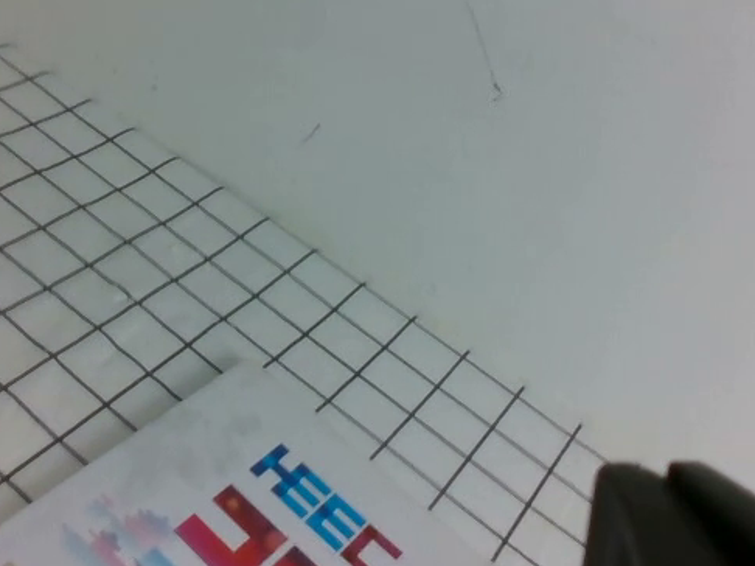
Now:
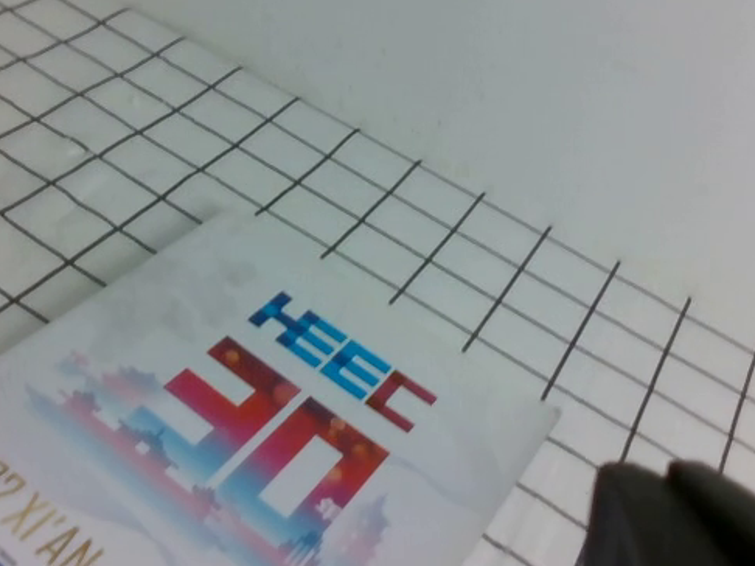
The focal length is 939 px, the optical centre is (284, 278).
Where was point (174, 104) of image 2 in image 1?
[207, 253]
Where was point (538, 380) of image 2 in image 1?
[493, 537]
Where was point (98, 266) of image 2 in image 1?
[130, 410]
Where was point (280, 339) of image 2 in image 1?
[274, 489]
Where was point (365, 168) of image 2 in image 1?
[366, 322]
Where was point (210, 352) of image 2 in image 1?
[215, 499]
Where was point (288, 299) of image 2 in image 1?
[285, 451]
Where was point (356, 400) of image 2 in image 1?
[333, 551]
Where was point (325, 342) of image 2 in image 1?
[312, 494]
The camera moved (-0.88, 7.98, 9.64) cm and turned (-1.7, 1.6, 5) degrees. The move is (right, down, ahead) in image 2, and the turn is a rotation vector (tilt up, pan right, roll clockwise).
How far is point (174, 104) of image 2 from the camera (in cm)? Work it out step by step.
In image 1: (207, 253)
Lens distortion: small
Without the rotation = (207, 253) rotated by (1.7, -1.6, -5) degrees = (177, 233)
Disparity in y = 233 - 104 = 129 px
Pixels from centre = 233 - 278 = -45 px
Depth = (focal length · move down - pixels from centre · move ahead) / disparity = (939 · 7.98 - (-45) · 9.64) / 129 = (7493.22 - (-433.8)) / 129 = 7927.02 / 129 = 61.4 cm
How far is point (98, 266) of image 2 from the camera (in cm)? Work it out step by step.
In image 1: (130, 410)
Lens distortion: small
Without the rotation = (130, 410) rotated by (1.7, -1.6, -5) degrees = (115, 396)
Disparity in y = 396 - 266 = 130 px
Pixels from centre = 396 - 278 = 118 px
Depth = (focal length · move down - pixels from centre · move ahead) / disparity = (939 · 7.98 - 118 · 9.64) / 130 = (7493.22 - 1137.52) / 130 = 6355.7 / 130 = 48.9 cm
